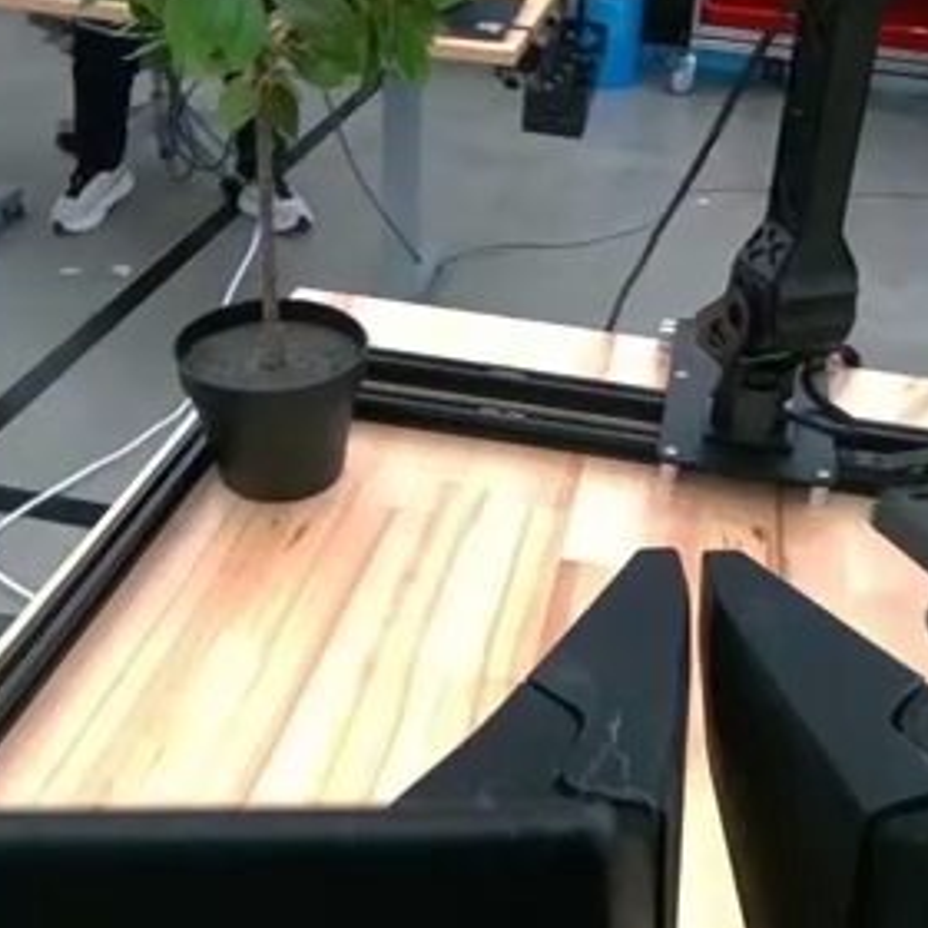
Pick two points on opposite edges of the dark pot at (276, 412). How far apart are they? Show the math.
True span ≈ 9.8 cm
Edges: (190, 399), (352, 399)
Span in the image = 352 - 190 = 162 px
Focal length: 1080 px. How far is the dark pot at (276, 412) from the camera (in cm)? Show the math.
Distance = focal length · true span / span in the image = 1080 · 9.8 / 162 = 65.3 cm
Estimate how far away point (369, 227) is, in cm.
300.6
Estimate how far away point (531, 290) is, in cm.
286.2
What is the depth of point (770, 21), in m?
4.322
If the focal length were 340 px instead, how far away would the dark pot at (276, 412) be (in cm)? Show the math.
Distance = focal length · true span / span in the image = 340 · 9.8 / 162 = 20.6 cm
